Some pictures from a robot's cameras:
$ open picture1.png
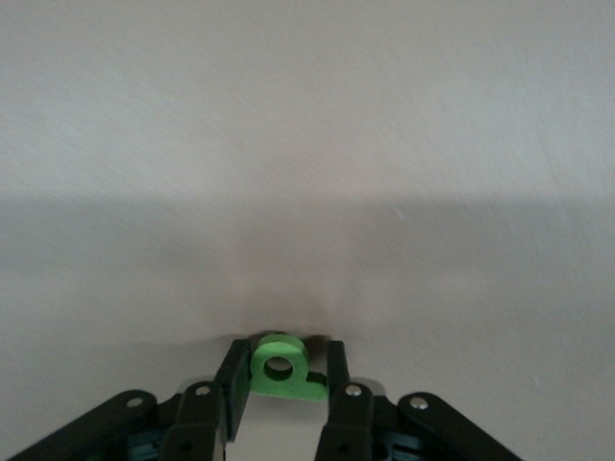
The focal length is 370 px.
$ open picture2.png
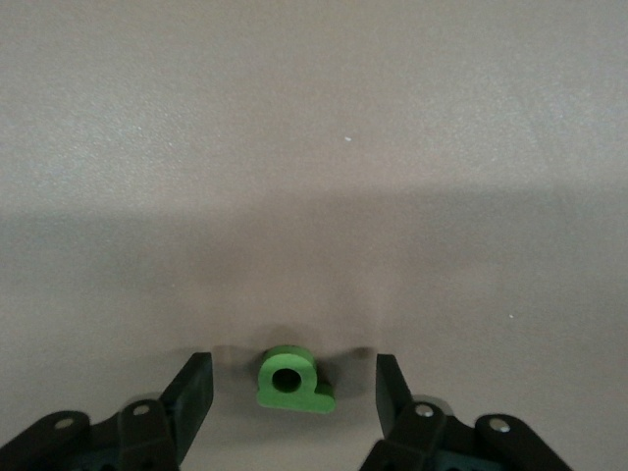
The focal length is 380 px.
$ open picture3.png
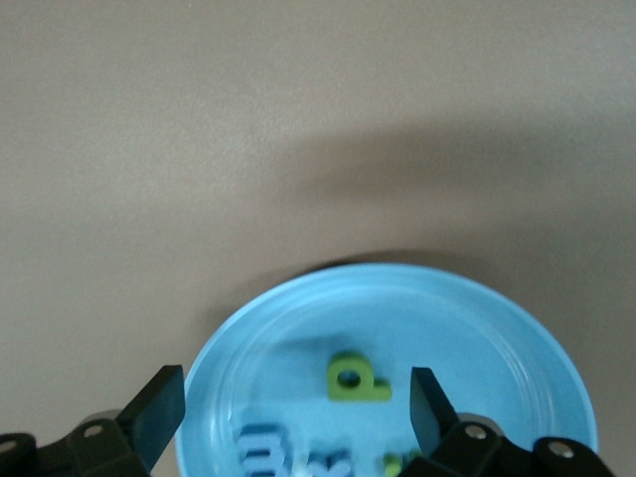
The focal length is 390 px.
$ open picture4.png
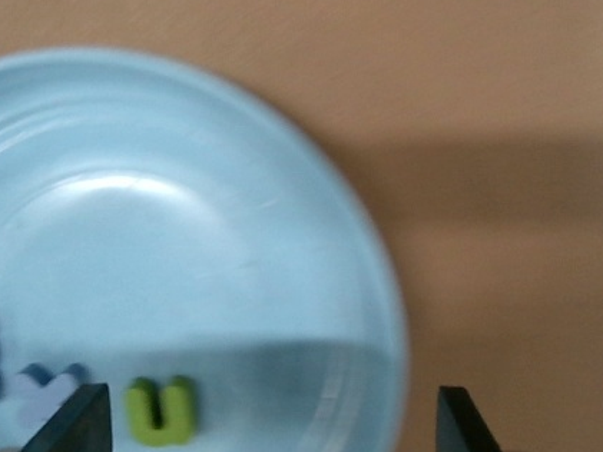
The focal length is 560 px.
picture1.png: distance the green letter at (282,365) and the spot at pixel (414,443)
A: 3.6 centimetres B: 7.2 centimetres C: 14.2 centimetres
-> B
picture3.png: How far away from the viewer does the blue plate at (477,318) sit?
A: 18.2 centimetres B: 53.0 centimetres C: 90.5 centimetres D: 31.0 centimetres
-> A
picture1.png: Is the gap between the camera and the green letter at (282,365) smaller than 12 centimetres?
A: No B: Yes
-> A
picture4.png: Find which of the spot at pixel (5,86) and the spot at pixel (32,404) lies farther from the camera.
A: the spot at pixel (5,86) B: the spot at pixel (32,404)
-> B
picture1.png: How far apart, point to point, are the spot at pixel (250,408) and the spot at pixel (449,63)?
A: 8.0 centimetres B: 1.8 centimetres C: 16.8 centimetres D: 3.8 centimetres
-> C
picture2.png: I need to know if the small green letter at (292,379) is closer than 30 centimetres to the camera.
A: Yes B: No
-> A
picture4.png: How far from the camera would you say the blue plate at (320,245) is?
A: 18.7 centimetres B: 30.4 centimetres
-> A
